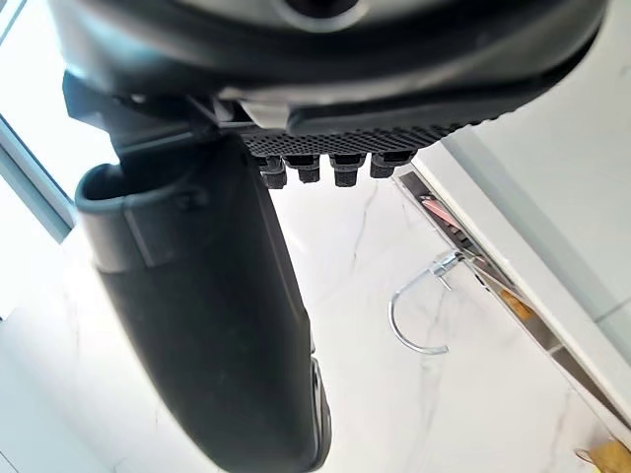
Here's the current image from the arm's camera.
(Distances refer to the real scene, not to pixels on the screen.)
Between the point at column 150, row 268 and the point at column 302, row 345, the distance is four centimetres.
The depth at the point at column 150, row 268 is five centimetres.
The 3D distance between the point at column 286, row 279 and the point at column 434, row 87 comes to five centimetres.
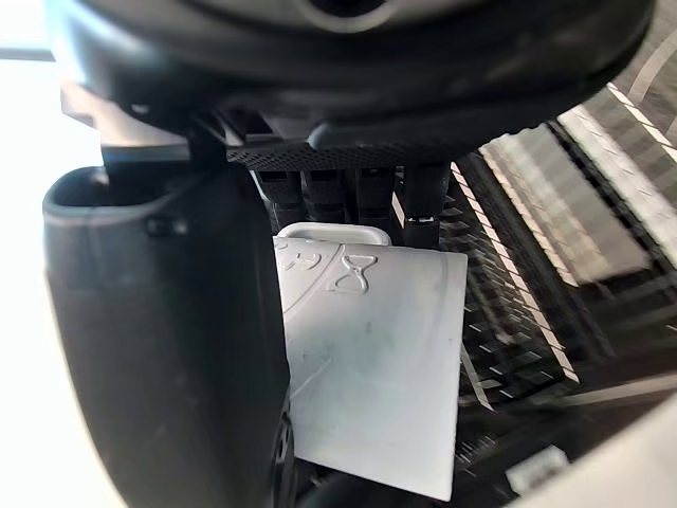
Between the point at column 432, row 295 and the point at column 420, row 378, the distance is two centimetres.
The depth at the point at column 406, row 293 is nine centimetres.
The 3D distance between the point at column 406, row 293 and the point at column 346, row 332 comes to two centimetres.
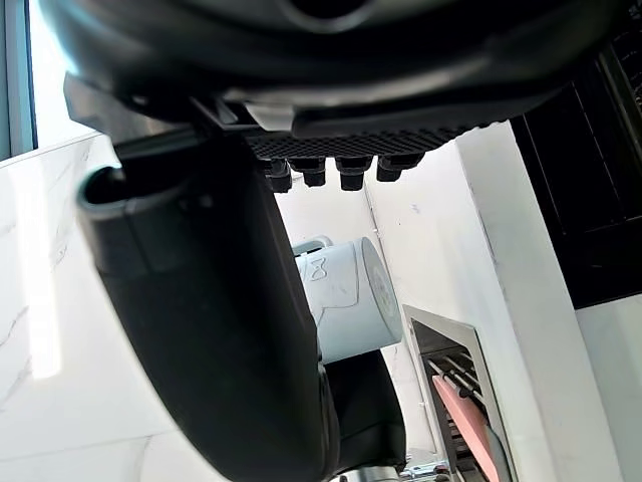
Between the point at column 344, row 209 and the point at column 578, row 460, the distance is sixty-five centimetres.
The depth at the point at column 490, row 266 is twenty centimetres.
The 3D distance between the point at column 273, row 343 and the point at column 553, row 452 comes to twenty-one centimetres.
